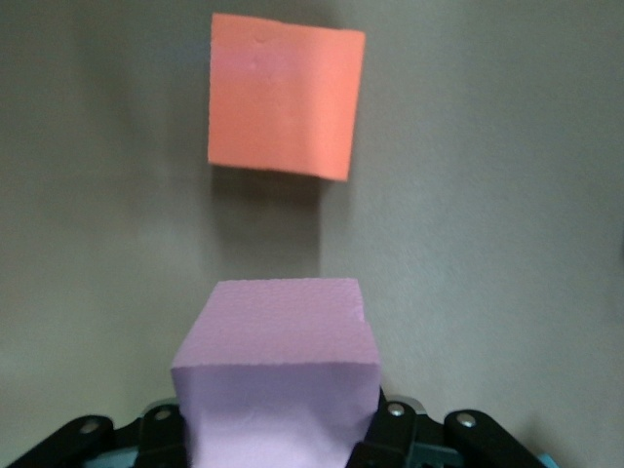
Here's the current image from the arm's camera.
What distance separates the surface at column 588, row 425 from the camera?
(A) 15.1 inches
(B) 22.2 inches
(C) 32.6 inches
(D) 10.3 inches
(D) 10.3 inches
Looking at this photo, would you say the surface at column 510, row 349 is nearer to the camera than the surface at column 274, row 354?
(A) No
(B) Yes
(A) No
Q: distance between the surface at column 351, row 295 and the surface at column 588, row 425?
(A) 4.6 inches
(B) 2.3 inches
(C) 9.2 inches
(C) 9.2 inches
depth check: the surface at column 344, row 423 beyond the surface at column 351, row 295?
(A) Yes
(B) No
(B) No
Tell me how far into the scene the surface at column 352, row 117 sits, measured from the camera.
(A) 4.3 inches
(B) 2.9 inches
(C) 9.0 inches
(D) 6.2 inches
(D) 6.2 inches
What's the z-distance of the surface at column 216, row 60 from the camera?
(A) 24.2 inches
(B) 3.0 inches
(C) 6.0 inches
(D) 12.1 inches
(C) 6.0 inches
